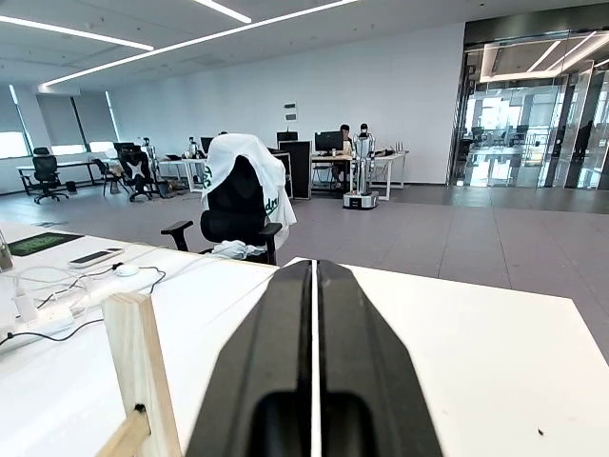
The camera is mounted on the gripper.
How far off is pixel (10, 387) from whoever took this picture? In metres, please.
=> about 0.439 m
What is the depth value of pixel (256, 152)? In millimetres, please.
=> about 1626 mm
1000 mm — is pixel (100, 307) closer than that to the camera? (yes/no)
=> yes
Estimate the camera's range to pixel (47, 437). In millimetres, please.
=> about 363 mm
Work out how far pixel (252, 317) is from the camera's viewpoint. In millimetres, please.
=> about 68 mm
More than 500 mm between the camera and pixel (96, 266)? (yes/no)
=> yes
